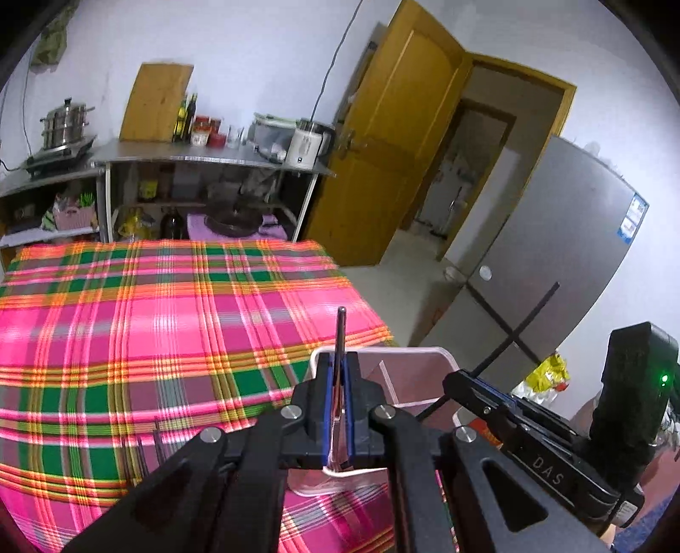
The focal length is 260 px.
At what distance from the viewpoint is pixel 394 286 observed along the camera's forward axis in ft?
6.799

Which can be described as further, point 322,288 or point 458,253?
point 458,253

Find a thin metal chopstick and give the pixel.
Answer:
[340, 332]

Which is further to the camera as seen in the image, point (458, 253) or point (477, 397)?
point (458, 253)

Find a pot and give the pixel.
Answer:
(66, 128)

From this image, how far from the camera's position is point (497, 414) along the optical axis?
0.121 meters

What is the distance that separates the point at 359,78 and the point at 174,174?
3.905ft

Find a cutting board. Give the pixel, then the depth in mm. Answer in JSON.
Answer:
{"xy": [155, 102], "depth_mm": 800}

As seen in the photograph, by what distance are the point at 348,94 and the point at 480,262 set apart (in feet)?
4.422

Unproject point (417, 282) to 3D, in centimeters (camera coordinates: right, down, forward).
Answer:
(73.7, -9.0, 229.6)

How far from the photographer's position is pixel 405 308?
1.880 meters

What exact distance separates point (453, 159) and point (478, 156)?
1.216 feet

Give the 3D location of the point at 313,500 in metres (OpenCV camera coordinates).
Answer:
(-0.023, 0.215, 0.209)

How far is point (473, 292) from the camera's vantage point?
0.999 meters

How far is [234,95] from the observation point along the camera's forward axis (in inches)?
41.08

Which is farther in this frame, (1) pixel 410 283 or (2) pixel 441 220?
(2) pixel 441 220

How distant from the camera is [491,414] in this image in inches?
4.90

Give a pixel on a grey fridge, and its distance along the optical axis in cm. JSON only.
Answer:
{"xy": [553, 264], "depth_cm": 70.7}

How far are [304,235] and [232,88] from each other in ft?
3.323

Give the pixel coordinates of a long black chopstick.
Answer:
[526,322]

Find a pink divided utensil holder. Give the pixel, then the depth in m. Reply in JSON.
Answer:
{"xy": [425, 351], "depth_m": 0.242}

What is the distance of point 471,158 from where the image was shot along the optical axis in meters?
2.909

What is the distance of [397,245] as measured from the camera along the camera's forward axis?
2.820 meters
